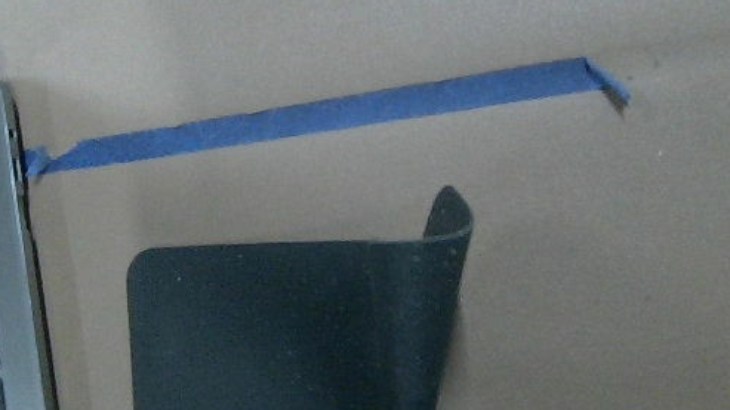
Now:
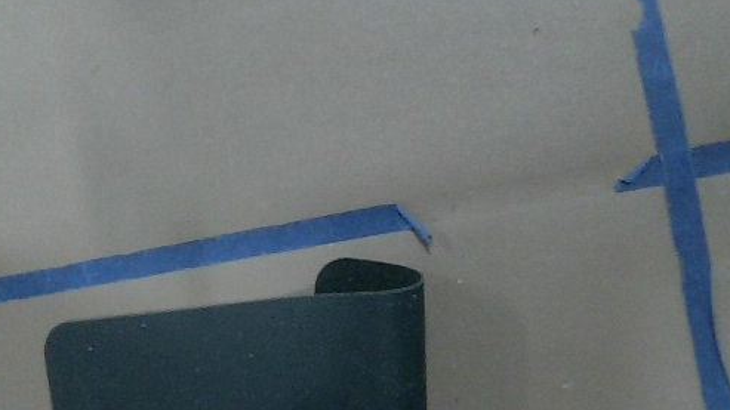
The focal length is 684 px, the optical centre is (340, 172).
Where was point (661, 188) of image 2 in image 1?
out of view
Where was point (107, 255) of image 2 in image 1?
[227, 115]
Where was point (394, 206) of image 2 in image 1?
[582, 60]
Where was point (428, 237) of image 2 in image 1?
[626, 97]
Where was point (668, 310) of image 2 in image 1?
out of view
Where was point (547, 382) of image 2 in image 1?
out of view
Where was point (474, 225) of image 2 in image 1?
[684, 85]
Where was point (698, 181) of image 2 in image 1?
out of view
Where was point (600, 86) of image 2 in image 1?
out of view
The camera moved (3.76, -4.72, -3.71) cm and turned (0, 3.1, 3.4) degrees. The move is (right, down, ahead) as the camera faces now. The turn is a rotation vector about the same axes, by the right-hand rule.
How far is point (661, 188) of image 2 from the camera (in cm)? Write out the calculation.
Match in image 1: out of view, so can't triangulate
Depth by eye ≈ 21.9 cm
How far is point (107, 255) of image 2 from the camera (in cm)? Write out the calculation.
Match in image 1: (227, 115)
Lens distortion: small
With the camera's turn undone = (227, 115) rotated by (0, -3.1, -3.4) degrees = (185, 122)
Parallax in y = 122 − 255 = -133 px
Pixels from centre = 122 − 172 = -50 px
Depth = (focal length × move down − pixels from centre × move ahead) / parallax = (684 × (-4.72) − (-50) × (-3.71)) / (-133) = (-3228.48 − 185.5) / (-133) = -3413.98 / (-133) = 25.7 cm
